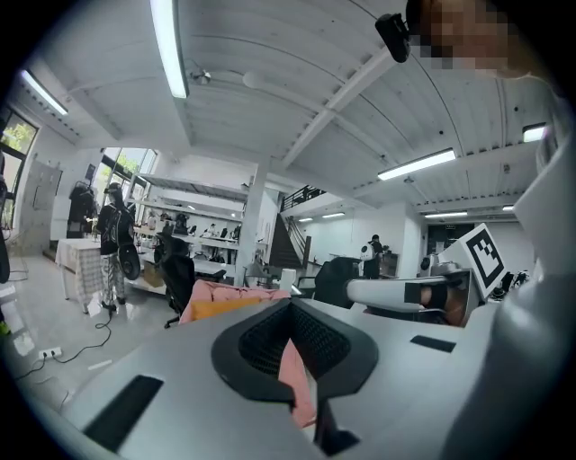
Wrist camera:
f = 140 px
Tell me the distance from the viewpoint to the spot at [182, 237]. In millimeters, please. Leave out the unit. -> 1702
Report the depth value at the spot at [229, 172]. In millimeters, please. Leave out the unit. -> 6595
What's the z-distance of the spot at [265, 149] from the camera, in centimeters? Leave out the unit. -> 238.2
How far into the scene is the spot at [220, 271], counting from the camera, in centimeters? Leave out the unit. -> 148.3
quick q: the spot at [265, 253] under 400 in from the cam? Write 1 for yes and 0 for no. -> 1
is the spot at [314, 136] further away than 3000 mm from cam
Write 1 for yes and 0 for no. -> 0
